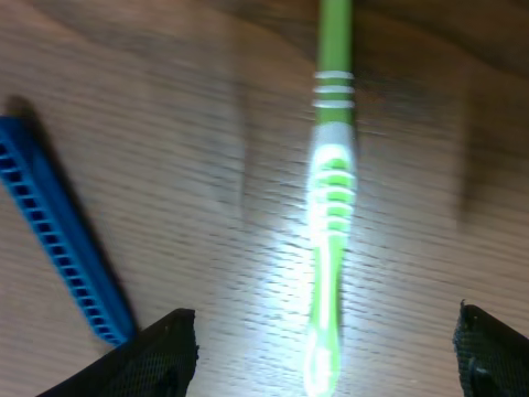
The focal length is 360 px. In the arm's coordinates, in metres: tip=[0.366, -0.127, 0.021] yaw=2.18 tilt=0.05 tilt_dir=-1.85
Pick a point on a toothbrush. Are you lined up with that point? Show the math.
Toothbrush: at (331, 169)
Where the gripper would land: (316, 277)
Error right in the image ≈ 0.003 m
Error up in the image ≈ 0.038 m
Image right, in the arm's axes = (cos(yaw), sin(yaw)) = (cos(2.18), sin(2.18)) = (-0.572, 0.820)
Image up, in the arm's axes = (-sin(yaw), cos(yaw)) = (-0.820, -0.572)
Move = error right × image right + error up × image up = 0.003 × (-0.572, 0.820) + 0.038 × (-0.820, -0.572) = (-0.033, -0.019) m
New position = tip + move = (0.366, -0.127) + (-0.033, -0.019) = (0.333, -0.146) m
Length of the move = √((-0.033)² + (-0.019)²) = 0.038 m
Lined up (within 0.02 m)? 0.038 ≥ 0.02, so no
